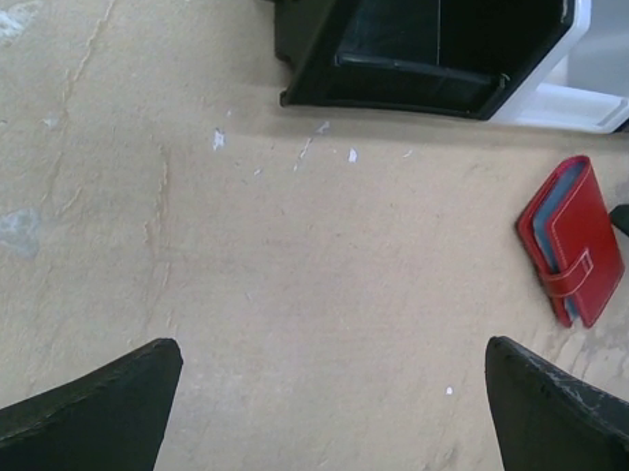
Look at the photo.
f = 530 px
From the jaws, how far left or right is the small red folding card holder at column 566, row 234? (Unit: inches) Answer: right: 5.8in
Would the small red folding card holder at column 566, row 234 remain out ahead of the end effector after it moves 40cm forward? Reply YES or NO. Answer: NO
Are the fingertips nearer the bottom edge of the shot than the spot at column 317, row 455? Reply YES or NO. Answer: NO
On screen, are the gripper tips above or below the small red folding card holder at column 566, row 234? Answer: below
